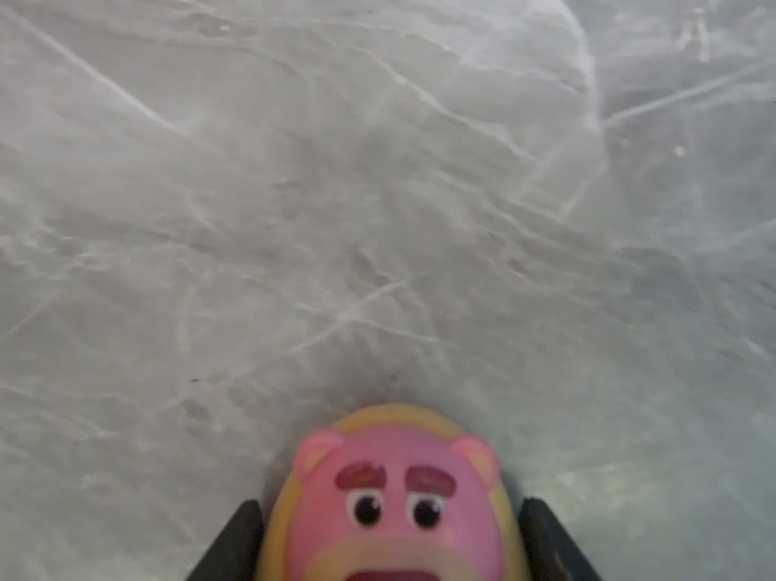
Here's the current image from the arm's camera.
the pink bear separation from fingertips	3.0 centimetres
